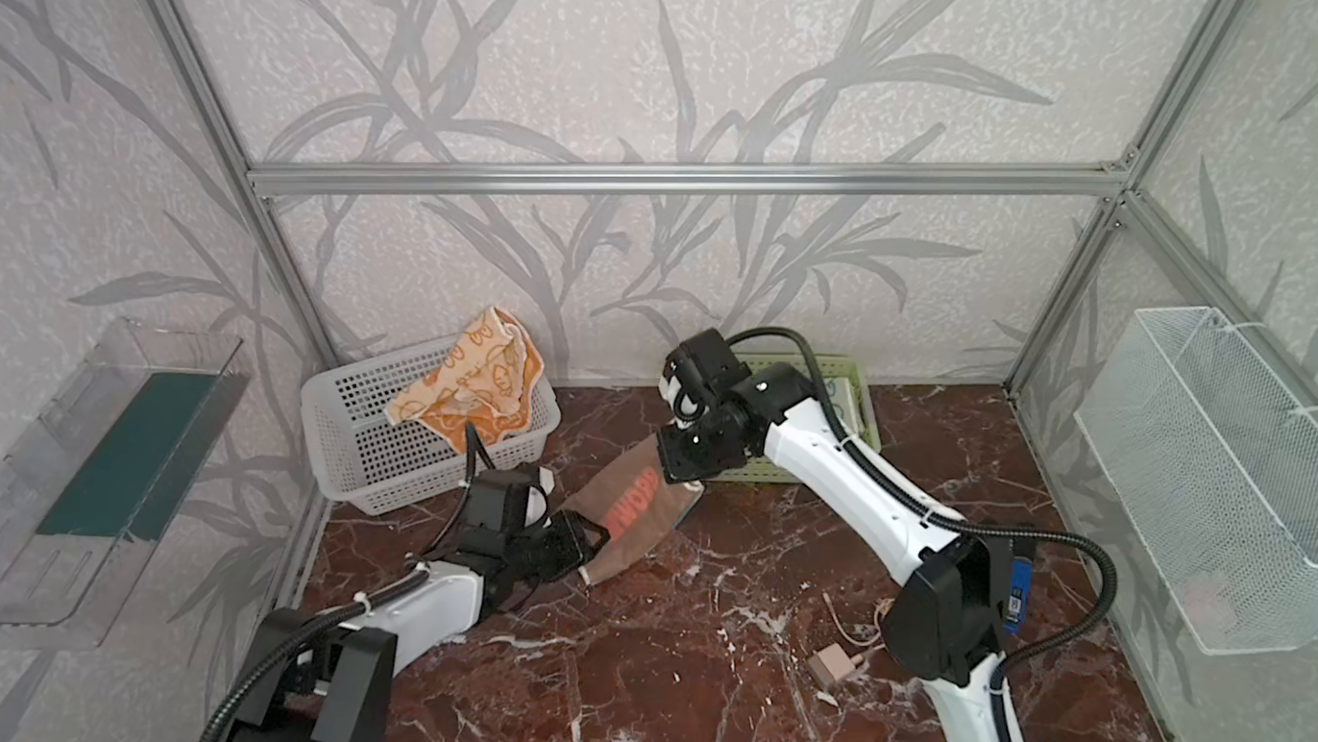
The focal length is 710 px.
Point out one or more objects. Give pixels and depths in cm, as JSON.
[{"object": "white wire mesh basket", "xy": [1231, 530], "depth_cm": 80.7}]
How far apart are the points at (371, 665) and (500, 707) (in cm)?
45.4
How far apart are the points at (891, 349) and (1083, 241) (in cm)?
32.1
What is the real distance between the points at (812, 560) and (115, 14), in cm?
106.2
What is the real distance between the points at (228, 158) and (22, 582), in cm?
57.7
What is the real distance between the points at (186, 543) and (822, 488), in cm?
78.0
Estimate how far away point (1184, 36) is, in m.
0.850
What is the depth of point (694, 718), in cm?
88.1
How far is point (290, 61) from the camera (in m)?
0.871
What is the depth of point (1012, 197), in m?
1.023
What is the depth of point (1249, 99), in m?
0.810
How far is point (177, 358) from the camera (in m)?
0.892
